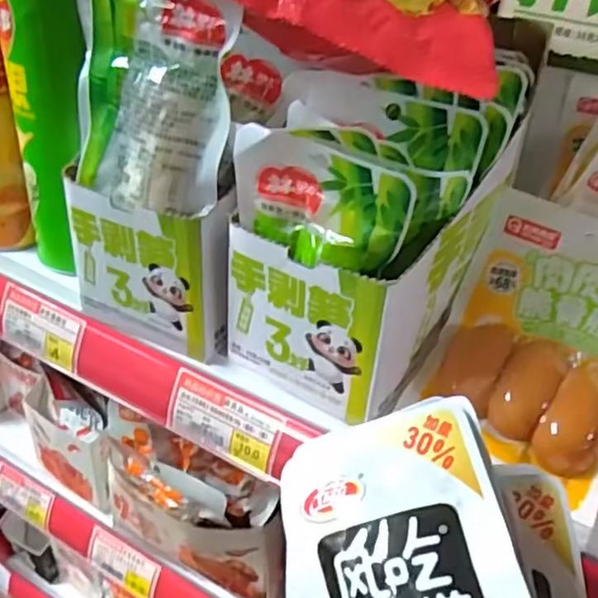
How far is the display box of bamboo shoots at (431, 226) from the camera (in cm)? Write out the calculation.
Edge pixels: (518, 20), (319, 409)
Real size ~ 23.2 cm
Size in the image = sqrt((518 - 319)**2 + (409 - 20)**2) = 437 px
Focal length ~ 610 px
Depth = focal length * real size / size in the image = 610 * 23.2 / 437 = 32.4 cm
